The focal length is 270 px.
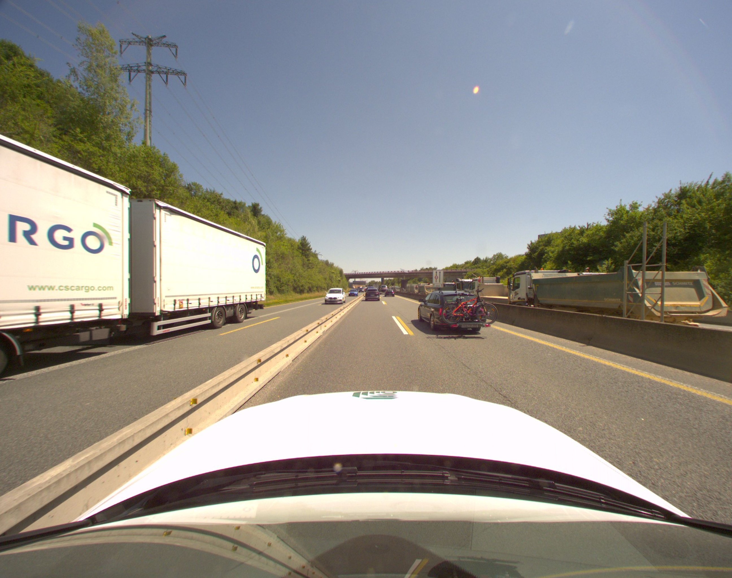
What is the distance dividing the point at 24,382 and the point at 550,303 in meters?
17.5

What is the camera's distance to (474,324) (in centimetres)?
809

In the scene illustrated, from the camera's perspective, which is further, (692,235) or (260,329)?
(692,235)

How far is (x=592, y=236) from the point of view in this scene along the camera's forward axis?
42596 millimetres

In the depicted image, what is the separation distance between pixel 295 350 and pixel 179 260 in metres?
5.35

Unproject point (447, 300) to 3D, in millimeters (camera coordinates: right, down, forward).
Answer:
(2317, 395, 8290)

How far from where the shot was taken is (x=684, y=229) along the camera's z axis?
93.0ft

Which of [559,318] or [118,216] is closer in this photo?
[118,216]

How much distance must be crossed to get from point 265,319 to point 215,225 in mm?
5211

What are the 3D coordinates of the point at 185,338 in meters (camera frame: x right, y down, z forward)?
(-5.78, 1.56, 8.50)

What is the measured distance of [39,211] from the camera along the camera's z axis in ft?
16.2

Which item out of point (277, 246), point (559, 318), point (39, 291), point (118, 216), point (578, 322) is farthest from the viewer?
point (277, 246)

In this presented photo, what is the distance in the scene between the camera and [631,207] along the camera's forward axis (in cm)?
3826

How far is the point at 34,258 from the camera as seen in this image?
4829 millimetres

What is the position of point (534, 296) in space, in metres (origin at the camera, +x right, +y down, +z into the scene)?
(9.20, 0.51, 15.43)

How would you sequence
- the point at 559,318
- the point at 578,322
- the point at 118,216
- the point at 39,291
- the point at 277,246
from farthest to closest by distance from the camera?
the point at 277,246
the point at 559,318
the point at 578,322
the point at 118,216
the point at 39,291

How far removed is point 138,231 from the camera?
23.0 ft

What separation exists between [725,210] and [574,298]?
1317 inches

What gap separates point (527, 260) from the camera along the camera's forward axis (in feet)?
219

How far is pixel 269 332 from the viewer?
9.66 m

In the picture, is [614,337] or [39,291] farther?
[614,337]

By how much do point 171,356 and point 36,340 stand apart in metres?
2.08

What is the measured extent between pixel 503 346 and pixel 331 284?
73274mm
